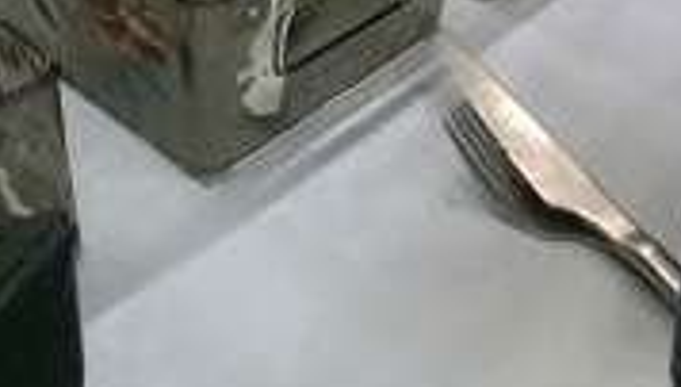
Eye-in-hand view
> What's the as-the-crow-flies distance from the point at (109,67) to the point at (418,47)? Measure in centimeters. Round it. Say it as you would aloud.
Fourteen centimetres
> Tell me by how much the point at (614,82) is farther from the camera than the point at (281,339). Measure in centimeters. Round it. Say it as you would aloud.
Eleven centimetres
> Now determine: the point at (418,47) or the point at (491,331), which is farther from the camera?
The point at (418,47)
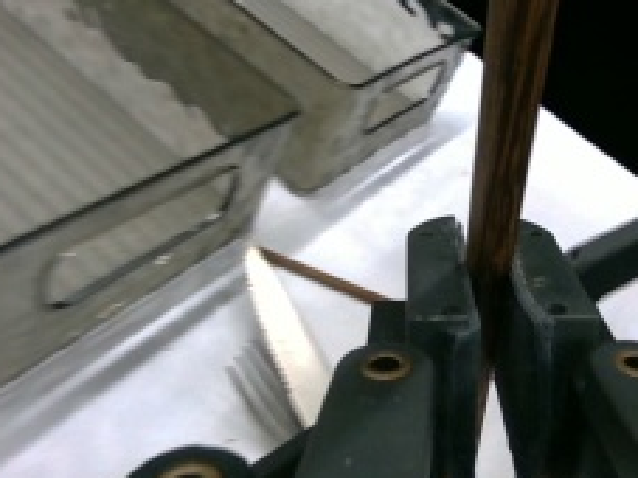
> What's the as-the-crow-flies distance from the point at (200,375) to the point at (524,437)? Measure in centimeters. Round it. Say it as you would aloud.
Nineteen centimetres
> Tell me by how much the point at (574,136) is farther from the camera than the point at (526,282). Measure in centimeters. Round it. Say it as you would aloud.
Forty centimetres
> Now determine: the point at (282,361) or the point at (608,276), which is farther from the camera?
The point at (282,361)
